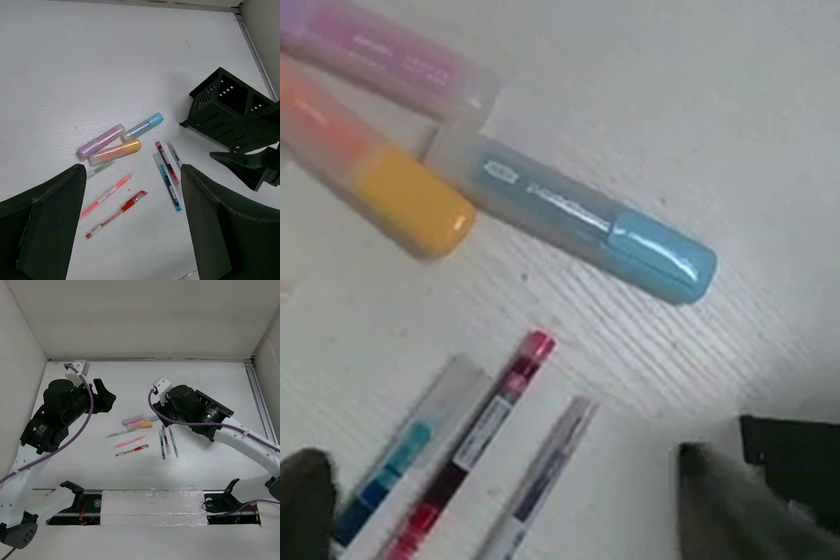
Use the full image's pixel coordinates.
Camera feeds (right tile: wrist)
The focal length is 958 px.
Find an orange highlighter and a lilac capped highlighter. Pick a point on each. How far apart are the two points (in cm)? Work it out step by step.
Orange highlighter: at (341, 144), depth ~ 33.6 cm
Lilac capped highlighter: at (332, 25), depth ~ 34.0 cm
Difference in the image plane ~ 4.3 cm
Depth difference = 34.0 - 33.6 = 0.4 cm
Straight-line distance = sqrt(difference in the image plane**2 + depth difference**2) = sqrt(4.3**2 + 0.4**2) = 4.3 cm
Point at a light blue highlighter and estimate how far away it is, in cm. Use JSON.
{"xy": [592, 223], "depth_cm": 35.4}
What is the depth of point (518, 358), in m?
0.360
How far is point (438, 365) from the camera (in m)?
0.354
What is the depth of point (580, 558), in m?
0.362
